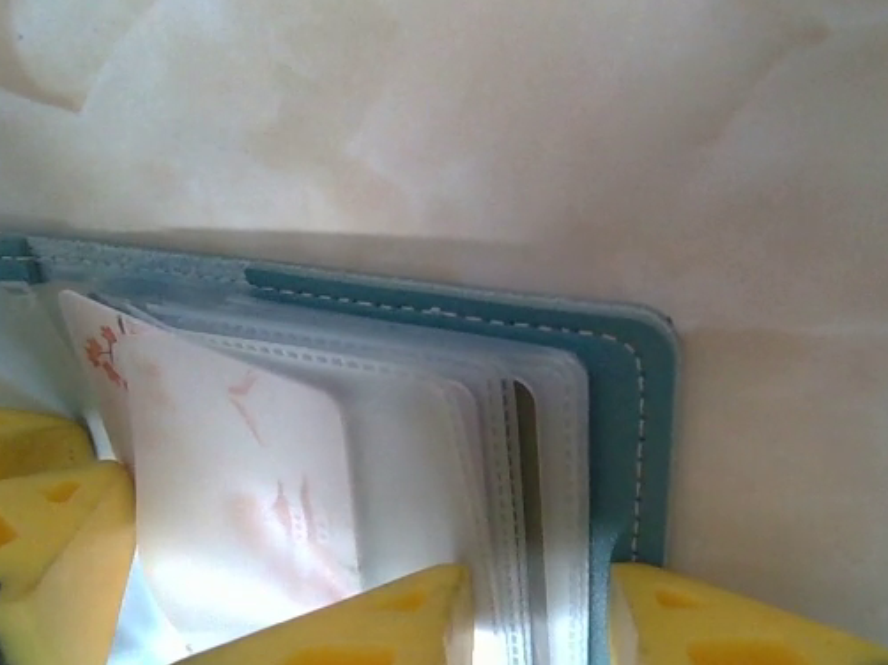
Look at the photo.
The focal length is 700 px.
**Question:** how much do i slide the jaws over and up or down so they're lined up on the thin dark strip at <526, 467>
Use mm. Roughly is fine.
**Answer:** left: 2 mm, then up: 22 mm

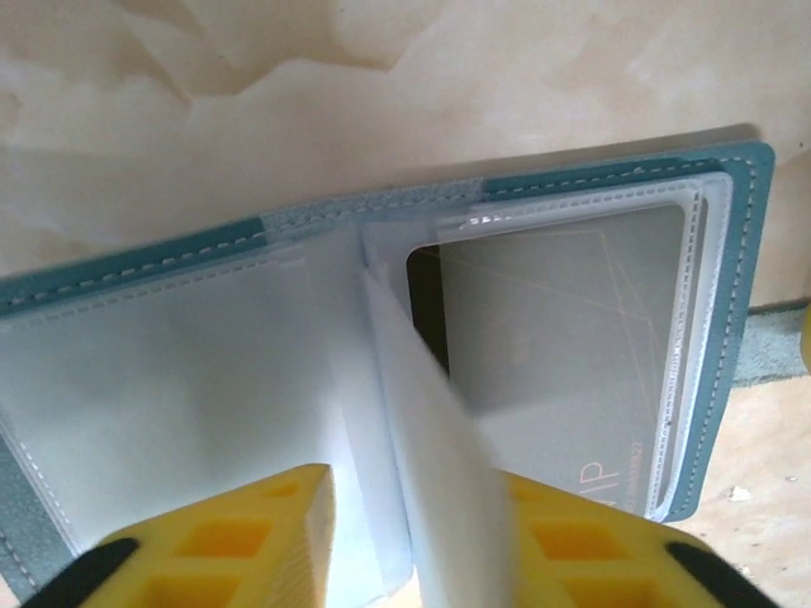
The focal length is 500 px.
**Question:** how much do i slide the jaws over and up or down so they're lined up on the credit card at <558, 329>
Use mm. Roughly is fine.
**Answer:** right: 32 mm, then up: 23 mm

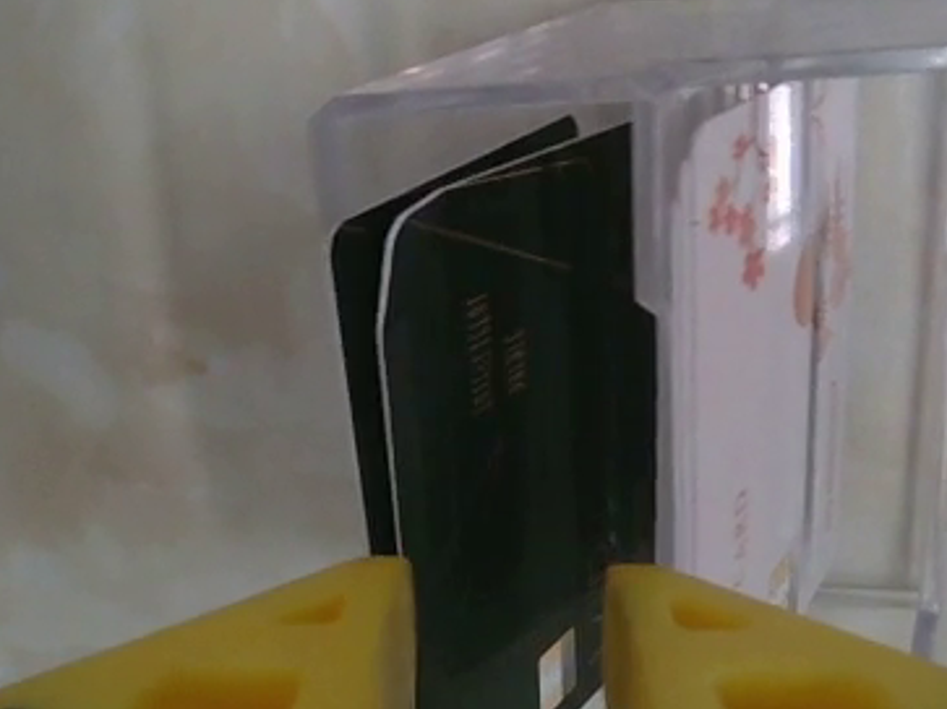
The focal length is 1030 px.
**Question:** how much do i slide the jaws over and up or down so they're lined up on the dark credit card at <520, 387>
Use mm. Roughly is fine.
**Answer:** right: 1 mm, then up: 8 mm

